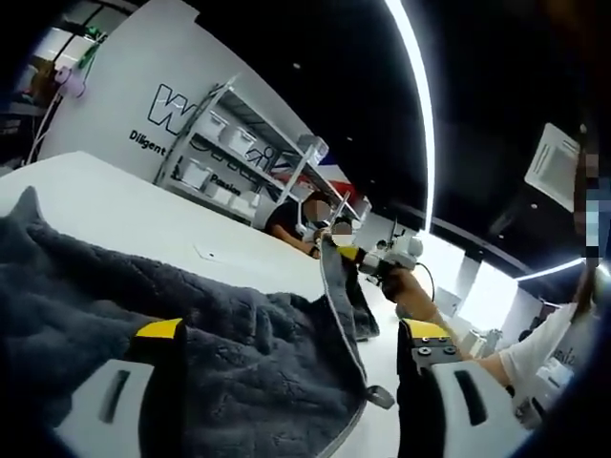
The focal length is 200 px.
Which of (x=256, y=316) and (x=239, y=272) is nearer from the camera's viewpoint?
(x=256, y=316)

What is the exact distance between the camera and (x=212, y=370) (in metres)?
0.11

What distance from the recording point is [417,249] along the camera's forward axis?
381 mm

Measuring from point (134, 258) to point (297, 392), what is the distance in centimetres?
17.7

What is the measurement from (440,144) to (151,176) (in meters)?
4.06

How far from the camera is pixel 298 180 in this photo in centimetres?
379.0

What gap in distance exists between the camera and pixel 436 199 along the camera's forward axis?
3968mm

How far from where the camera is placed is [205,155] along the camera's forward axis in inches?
90.98

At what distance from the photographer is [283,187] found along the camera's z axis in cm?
271.0

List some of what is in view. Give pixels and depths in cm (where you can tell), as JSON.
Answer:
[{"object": "white table", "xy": [124, 215]}, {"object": "dark grey towel", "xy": [239, 372], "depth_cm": 12.2}]

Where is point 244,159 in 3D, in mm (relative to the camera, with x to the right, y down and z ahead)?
(-603, -794, 2098)

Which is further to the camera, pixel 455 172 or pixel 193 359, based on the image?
pixel 455 172

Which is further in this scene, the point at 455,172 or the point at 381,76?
the point at 455,172

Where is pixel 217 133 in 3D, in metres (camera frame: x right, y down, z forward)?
(-0.858, -1.028, 1.815)

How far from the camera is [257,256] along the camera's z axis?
0.60 metres

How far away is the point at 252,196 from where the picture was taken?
8.173 ft

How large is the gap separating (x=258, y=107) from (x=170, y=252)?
2.95 m

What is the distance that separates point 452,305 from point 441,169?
4177 mm
